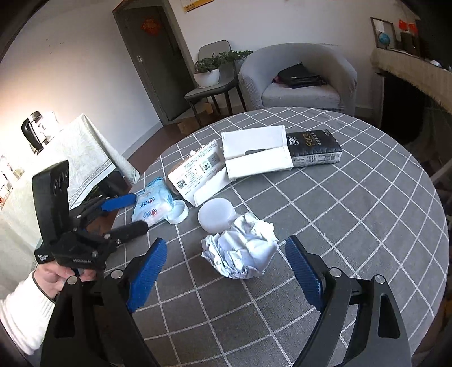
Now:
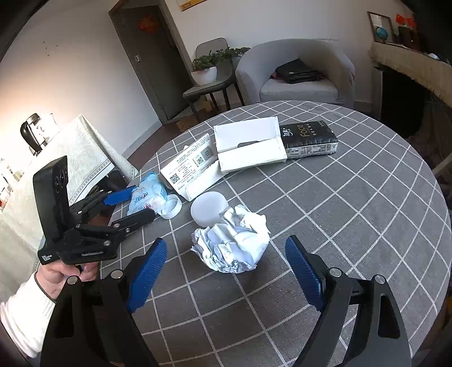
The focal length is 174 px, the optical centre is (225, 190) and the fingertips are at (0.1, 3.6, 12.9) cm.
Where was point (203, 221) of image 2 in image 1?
[210, 227]
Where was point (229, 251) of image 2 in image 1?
[240, 258]
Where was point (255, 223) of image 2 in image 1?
[265, 231]
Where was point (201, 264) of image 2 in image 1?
[210, 270]
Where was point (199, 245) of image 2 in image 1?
[209, 251]
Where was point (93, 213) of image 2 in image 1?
[92, 218]
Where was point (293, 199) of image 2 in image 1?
[299, 207]
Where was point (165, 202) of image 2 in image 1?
[172, 208]
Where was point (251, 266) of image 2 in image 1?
[260, 272]
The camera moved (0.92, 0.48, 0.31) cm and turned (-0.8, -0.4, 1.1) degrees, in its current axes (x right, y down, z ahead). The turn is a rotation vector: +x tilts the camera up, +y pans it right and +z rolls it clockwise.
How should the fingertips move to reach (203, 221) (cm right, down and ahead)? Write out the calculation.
In image 1: (210, 227)
Lens distortion: small
Without the rotation = (210, 227) rotated by (0.8, 0.4, -1.1) degrees = (212, 225)
Disparity in x = 212 - 203 = 9 px, too small to triangulate
Estimated depth ~ 16.7 cm
Right of the camera ~ -2.2 cm
Down from the camera ~ 3.1 cm
Offset = (right, down, depth) - fingertips = (-2.2, 3.1, 16.7) - (0.1, 3.6, 12.9) = (-2.3, -0.5, 3.8) cm
Between the fingers? no
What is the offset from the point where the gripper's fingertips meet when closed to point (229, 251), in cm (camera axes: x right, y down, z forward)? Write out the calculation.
In image 1: (240, 258)
Lens distortion: too large to triangulate
Estimated depth ~ 11.3 cm
Right of the camera ~ 0.3 cm
Down from the camera ~ 4.2 cm
Offset = (right, down, depth) - fingertips = (0.3, 4.2, 11.3) - (0.1, 3.6, 12.9) = (0.2, 0.6, -1.6) cm
Between the fingers? yes
